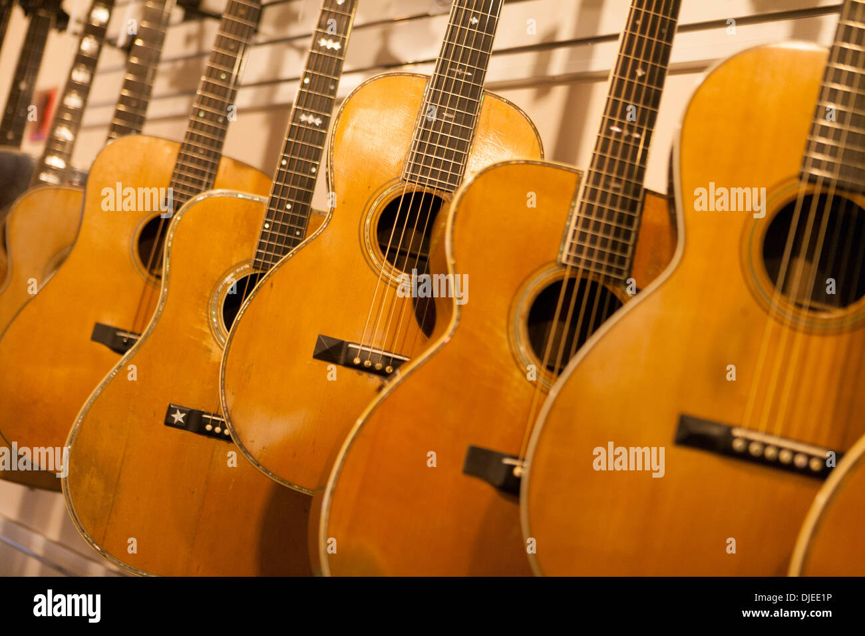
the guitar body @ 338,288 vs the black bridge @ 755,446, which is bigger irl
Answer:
The guitar body.
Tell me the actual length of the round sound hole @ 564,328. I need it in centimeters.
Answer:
10 centimetres.
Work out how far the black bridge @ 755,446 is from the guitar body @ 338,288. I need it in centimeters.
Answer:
48 centimetres.
